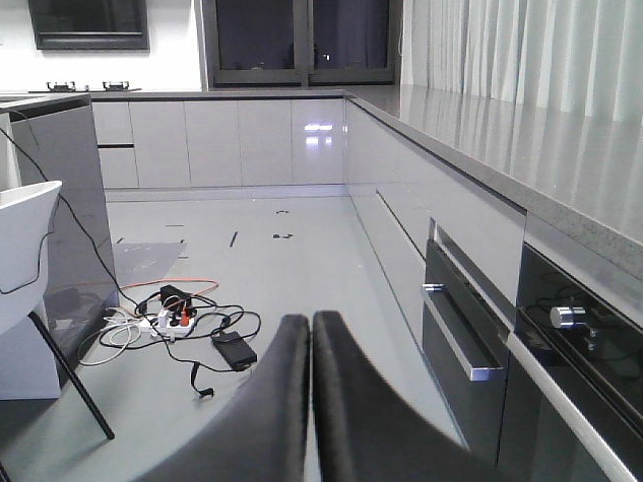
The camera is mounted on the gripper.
Is the dark grey cabinet @ [81, 186] nearer to the point the photo was taken from than the white chair @ [15, 242]? Return a boolean. false
Which one is more in the foreground, pixel [62, 147] or pixel [209, 293]? pixel [62, 147]
I want the one farther from the camera, pixel [99, 48] or pixel [522, 91]. pixel [99, 48]
